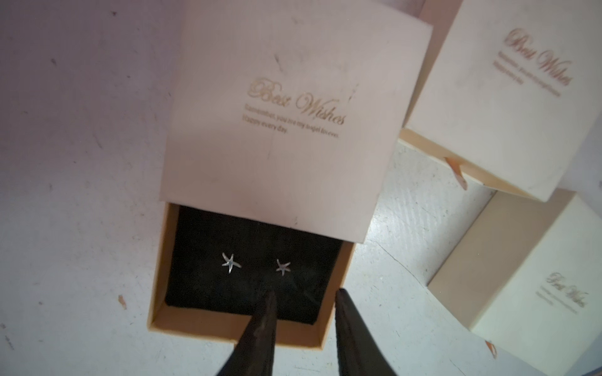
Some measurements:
Of the spot at <436, 189> and the spot at <339, 141>, the lower depth value goes to the spot at <339, 141>.
The real-world distance between the spot at <436, 189> and the spot at <281, 163> is approximately 11.0 centimeters.
The cream jewelry box @ <293, 107> lies at roughly 8.5 centimeters from the camera.
The spot at <426, 166> lies at roughly 13.5 centimeters from the camera.
The image puts the spot at <449, 113> at a depth of 9.3 centimeters.
The camera sees the spot at <281, 163> at a depth of 8.9 centimeters.
